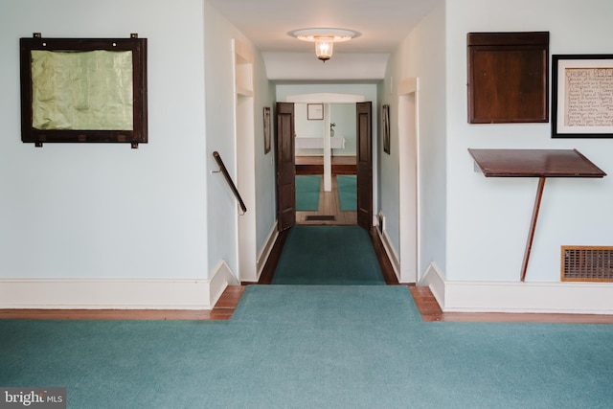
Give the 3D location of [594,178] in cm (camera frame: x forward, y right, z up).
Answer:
(436, 188, 17)

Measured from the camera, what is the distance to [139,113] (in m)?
4.36

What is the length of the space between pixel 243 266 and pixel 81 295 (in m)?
2.64

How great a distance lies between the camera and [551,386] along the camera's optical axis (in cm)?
321

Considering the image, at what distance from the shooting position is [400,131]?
22.0ft

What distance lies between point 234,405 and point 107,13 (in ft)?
8.86

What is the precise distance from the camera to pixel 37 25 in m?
4.38

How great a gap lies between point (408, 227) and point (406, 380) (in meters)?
3.61

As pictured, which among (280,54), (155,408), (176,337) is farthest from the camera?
(280,54)

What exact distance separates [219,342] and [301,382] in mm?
754

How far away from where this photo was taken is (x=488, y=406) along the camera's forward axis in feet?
9.86

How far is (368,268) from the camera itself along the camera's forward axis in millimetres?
7523

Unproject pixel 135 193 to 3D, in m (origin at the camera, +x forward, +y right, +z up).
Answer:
(4.47, -1.14, 0.07)

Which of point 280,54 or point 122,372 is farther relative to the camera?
point 280,54

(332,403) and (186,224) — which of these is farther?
(186,224)

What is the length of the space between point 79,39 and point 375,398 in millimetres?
2933

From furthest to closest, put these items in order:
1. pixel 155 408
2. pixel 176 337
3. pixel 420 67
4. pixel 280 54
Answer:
pixel 280 54 > pixel 420 67 > pixel 176 337 > pixel 155 408

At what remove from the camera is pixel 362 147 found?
10250mm

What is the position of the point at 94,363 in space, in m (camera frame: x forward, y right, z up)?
(3.53, -1.12, -0.84)

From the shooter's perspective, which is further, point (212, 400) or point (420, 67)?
point (420, 67)

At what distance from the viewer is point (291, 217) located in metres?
10.4

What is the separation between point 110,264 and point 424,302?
7.08ft

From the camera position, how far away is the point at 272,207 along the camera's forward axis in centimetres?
938
